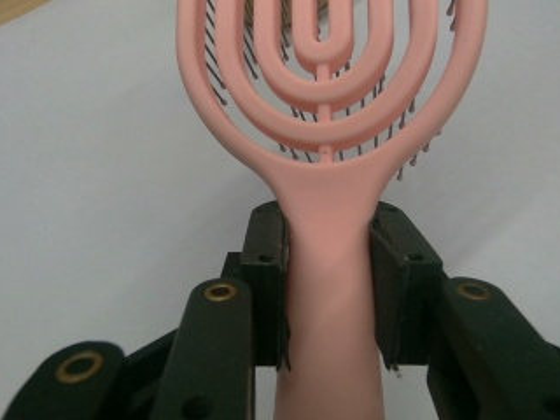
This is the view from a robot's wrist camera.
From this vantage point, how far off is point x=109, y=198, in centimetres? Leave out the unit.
20.2
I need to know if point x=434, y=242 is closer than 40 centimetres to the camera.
Yes
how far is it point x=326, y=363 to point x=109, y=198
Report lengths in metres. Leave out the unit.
0.162
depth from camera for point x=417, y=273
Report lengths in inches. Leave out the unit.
2.8
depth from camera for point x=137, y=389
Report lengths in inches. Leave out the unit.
2.5
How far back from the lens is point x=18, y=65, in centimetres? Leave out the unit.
27.1
